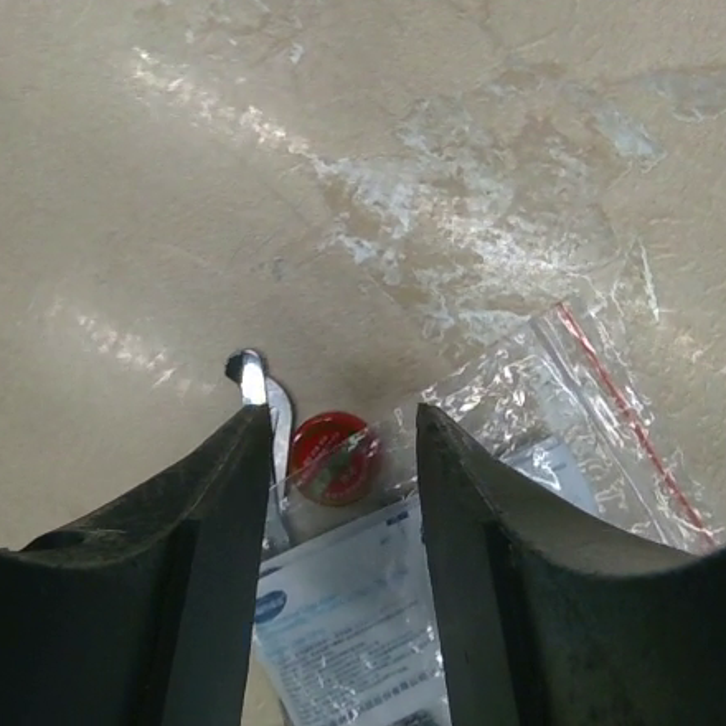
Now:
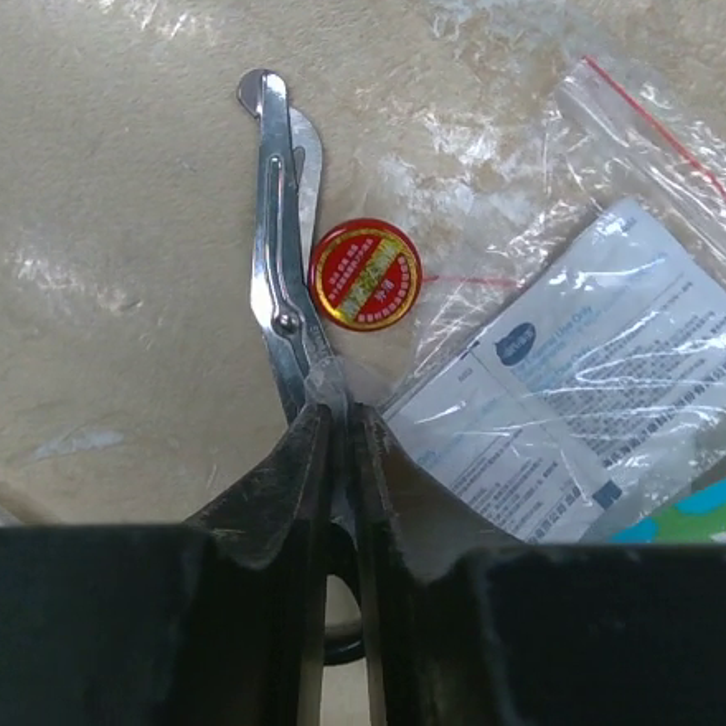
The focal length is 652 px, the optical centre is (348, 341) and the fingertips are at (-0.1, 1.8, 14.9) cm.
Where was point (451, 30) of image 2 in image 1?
[437, 334]
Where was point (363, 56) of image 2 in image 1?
[365, 347]
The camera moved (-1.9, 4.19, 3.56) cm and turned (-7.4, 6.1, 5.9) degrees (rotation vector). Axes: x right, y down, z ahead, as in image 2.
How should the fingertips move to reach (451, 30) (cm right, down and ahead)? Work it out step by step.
Same point in image 1: (437, 334)
Lens distortion: small
Without the rotation = (437, 334) rotated by (7.4, -6.1, -5.9) degrees = (362, 244)
Disparity in y = 244 - 30 = 214 px
Pixels from centre = 244 - 341 = -97 px
Depth = (focal length * move down - pixels from centre * move ahead) / disparity = (652 * 4.19 - (-97) * 3.56) / 214 = (2731.88 - (-345.32)) / 214 = 3077.2 / 214 = 14.4 cm
Right of the camera = (x - centre x) * depth / focal length = (451 - 348) * 14.4 / 652 = 2.3 cm
Down from the camera = (y - centre y) * depth / focal length = (30 - 341) * 14.4 / 652 = -6.9 cm
Offset = (right, down, depth) - fingertips = (2.3, -6.9, 14.4) - (-0.1, 1.8, 14.9) = (2.4, -8.7, -0.5) cm
If I closed now, would that point be between the fingertips? no
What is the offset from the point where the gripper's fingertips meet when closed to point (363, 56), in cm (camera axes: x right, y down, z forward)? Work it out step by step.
Same point in image 1: (365, 347)
Lens distortion: small
Without the rotation = (365, 347) rotated by (7.4, -6.1, -5.9) degrees = (292, 264)
Disparity in y = 264 - 56 = 208 px
Pixels from centre = 264 - 341 = -77 px
Depth = (focal length * move down - pixels from centre * move ahead) / disparity = (652 * 4.19 - (-77) * 3.56) / 208 = (2731.88 - (-274.12)) / 208 = 3006 / 208 = 14.5 cm
Right of the camera = (x - centre x) * depth / focal length = (363 - 348) * 14.5 / 652 = 0.3 cm
Down from the camera = (y - centre y) * depth / focal length = (56 - 341) * 14.5 / 652 = -6.3 cm
Offset = (right, down, depth) - fingertips = (0.3, -6.3, 14.5) - (-0.1, 1.8, 14.9) = (0.4, -8.1, -0.4) cm
If I closed now, would that point be between the fingertips? no
